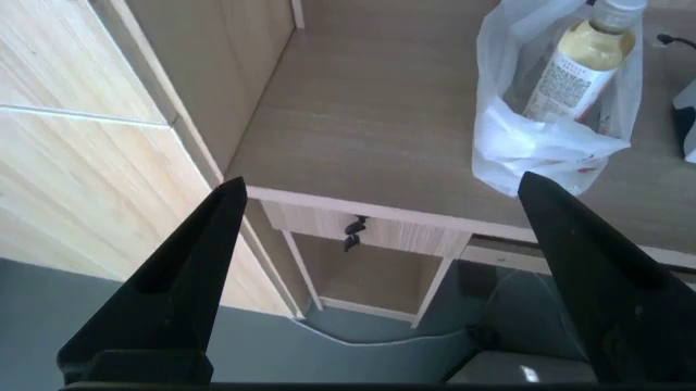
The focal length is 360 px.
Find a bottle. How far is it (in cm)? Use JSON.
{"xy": [598, 41], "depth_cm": 35.5}
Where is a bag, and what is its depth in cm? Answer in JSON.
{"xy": [557, 148], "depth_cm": 37.8}
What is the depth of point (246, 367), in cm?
100.4
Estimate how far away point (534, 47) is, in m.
0.556
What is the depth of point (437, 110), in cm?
51.2
